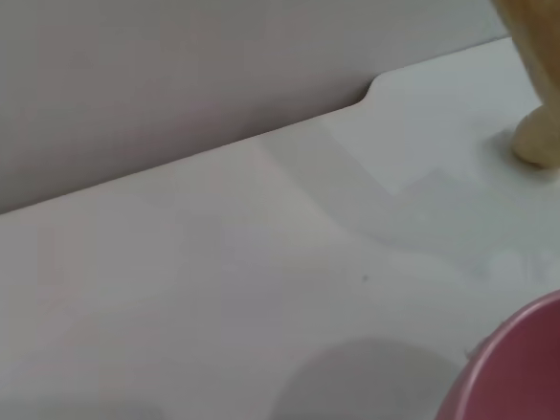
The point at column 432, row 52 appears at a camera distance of 21.4 inches.
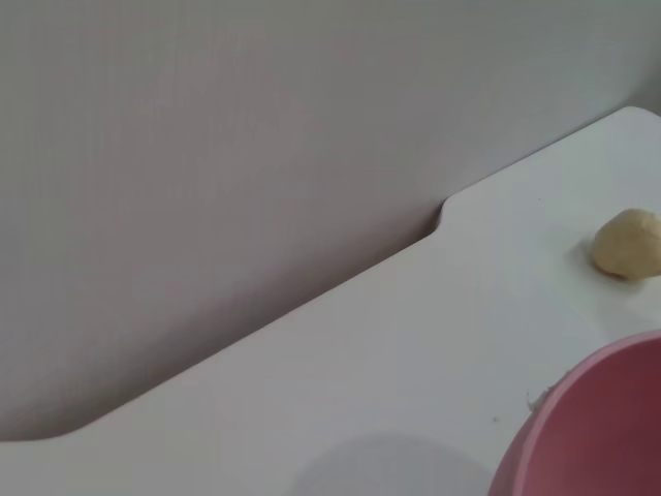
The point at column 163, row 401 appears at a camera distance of 13.8 inches.
